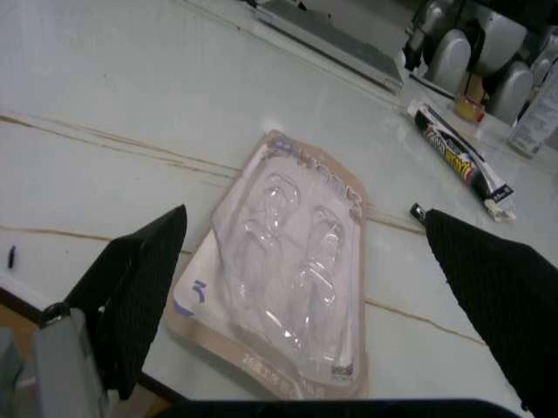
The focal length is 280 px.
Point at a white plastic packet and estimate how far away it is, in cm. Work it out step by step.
Location: (268, 293)
Endpoints: (213, 219), (363, 312)
Size in pixels = √((363 - 213)² + (312 - 219)²) = 176 px
Actual size ≈ 11.0 cm
Depth = focal length × actual size / size in pixels = 280 × 11.0 / 176 = 17.5 cm
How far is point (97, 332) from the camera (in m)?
0.07
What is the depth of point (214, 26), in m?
0.44
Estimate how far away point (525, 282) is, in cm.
7.4
